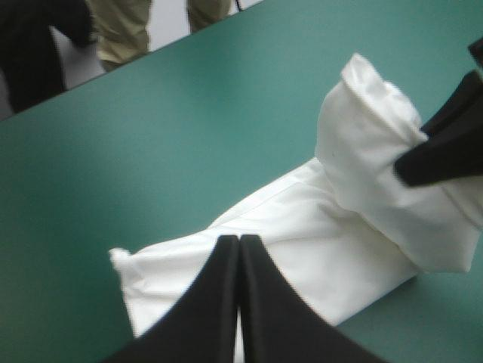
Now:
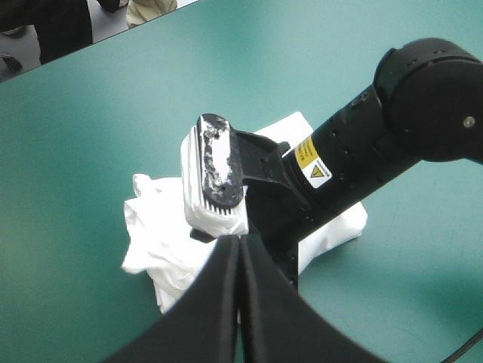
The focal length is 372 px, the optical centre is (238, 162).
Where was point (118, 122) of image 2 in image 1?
[100, 180]
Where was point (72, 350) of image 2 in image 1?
out of view
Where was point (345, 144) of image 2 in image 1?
moved
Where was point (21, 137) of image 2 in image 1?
out of view
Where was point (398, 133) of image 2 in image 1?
moved
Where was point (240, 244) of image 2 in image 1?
on the gripper
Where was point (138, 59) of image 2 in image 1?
[120, 107]
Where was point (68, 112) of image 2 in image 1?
[43, 171]
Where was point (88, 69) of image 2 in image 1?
[65, 121]
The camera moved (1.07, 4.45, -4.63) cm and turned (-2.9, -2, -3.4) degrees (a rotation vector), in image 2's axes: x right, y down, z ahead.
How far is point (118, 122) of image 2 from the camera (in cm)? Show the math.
In image 1: (100, 180)
Lens distortion: small
Corrected for the turn = (100, 180) rotated by (2.9, 2, 3.4) degrees = (114, 153)
Disparity in y = 153 - 122 = 31 px
Pixels from centre = 153 - 162 = -9 px
Depth = (focal length * move down - pixels from centre * move ahead) / disparity = (372 * 4.45 - (-9) * (-4.63)) / 31 = (1655.4 - 41.67) / 31 = 1613.73 / 31 = 52.1 cm
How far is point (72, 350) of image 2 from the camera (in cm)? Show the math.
In image 1: out of view, so can't triangulate
Depth ~ 40.5 cm
